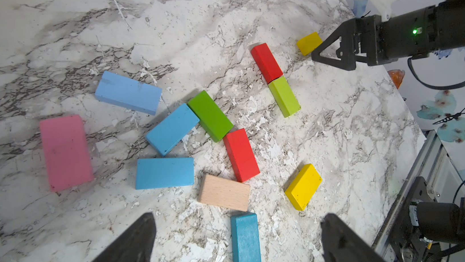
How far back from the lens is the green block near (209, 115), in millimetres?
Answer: 244 millimetres
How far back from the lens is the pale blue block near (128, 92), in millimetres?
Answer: 209 millimetres
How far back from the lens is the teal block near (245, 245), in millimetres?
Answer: 219 millimetres
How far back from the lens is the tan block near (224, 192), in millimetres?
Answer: 225 millimetres
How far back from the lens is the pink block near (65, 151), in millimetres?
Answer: 171 millimetres
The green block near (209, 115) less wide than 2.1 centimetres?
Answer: no
